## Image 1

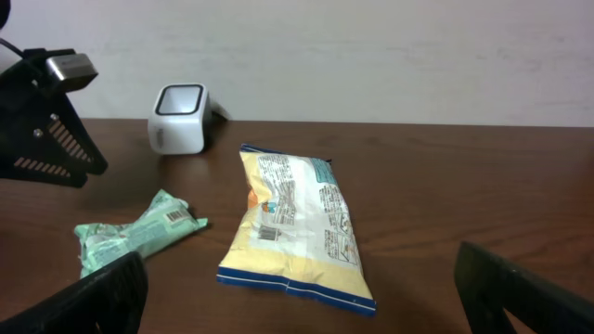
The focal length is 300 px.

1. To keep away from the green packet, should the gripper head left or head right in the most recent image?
right
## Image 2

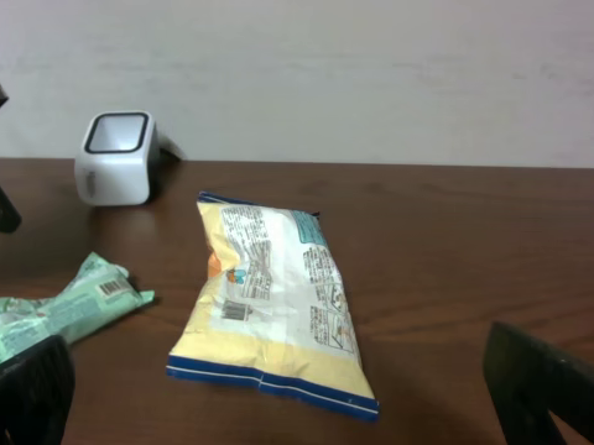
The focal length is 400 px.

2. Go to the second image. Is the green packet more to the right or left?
left
